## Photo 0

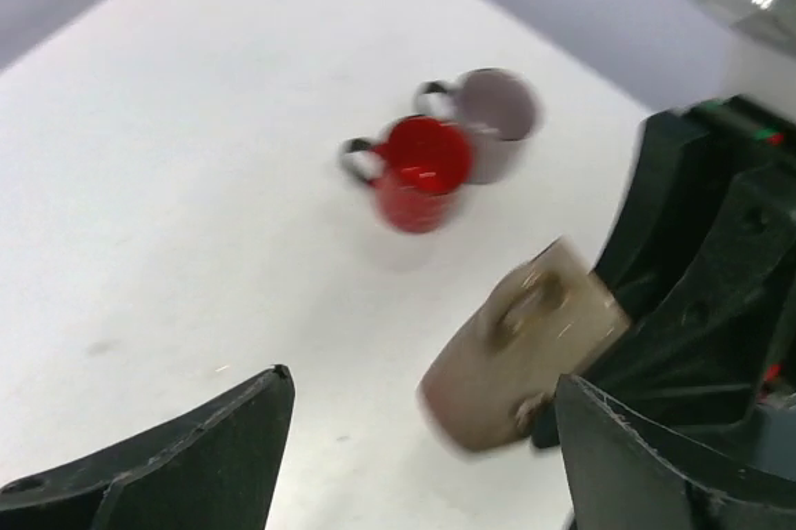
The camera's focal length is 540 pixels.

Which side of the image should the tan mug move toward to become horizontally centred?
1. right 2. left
2
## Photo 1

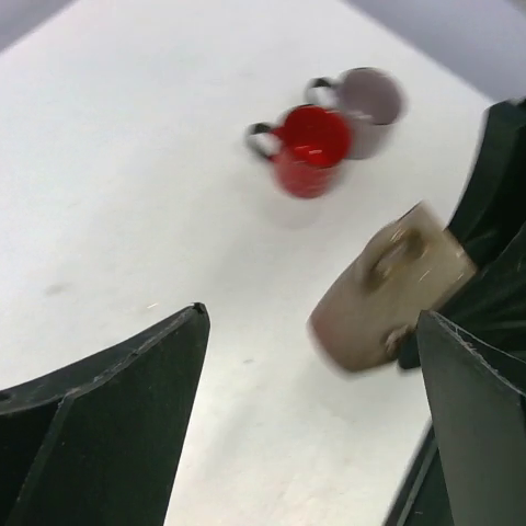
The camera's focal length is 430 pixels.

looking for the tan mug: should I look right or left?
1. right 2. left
1
